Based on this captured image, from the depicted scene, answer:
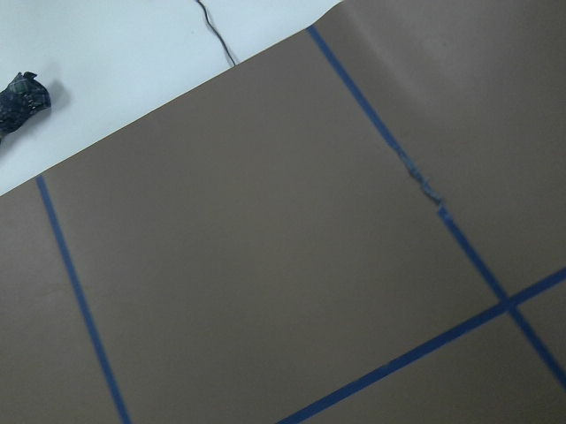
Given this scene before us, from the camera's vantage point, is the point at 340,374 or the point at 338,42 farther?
the point at 338,42

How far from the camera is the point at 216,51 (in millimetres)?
657

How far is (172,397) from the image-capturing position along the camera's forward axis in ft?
1.40

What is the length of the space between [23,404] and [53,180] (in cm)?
26.3

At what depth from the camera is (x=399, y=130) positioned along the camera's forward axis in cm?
46.2

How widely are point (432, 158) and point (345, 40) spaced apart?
0.19 meters

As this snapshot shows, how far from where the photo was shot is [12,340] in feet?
1.55

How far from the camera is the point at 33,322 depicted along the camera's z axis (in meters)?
0.47

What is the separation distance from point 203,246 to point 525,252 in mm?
333

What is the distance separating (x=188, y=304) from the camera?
1.474 feet

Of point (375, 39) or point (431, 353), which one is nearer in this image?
point (431, 353)

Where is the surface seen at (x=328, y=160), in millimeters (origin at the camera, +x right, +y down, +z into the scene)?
(51, -62, 467)

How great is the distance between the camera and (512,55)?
463 millimetres

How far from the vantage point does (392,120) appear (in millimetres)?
466

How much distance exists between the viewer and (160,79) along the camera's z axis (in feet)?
2.17

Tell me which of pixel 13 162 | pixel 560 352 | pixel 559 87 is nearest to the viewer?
pixel 560 352

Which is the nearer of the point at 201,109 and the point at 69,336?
the point at 69,336

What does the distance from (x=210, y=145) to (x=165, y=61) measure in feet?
0.85

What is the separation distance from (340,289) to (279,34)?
42.8 centimetres

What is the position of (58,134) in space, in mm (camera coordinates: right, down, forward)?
(-362, -129, 662)

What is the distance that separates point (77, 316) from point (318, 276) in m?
0.28

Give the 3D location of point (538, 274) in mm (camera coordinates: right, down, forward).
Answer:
(246, 58, 396)

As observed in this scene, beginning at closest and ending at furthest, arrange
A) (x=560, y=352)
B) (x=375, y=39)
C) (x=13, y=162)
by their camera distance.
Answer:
(x=560, y=352) < (x=375, y=39) < (x=13, y=162)
